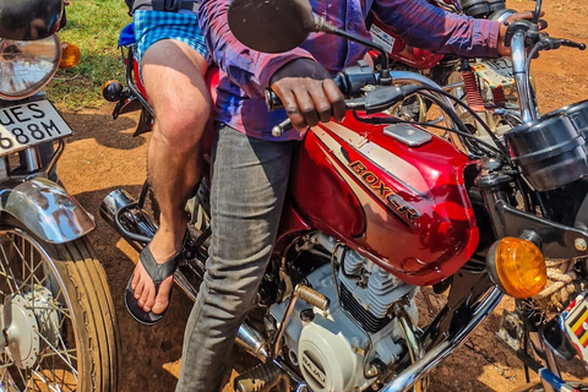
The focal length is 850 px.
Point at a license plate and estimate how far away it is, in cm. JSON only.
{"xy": [495, 71], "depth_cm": 326.6}
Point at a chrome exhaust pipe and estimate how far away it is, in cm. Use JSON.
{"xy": [147, 228], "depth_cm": 240.3}
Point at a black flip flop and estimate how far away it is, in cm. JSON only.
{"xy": [157, 279], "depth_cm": 218.2}
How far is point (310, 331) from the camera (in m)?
2.015
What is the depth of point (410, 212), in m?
1.769
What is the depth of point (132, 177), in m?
3.435
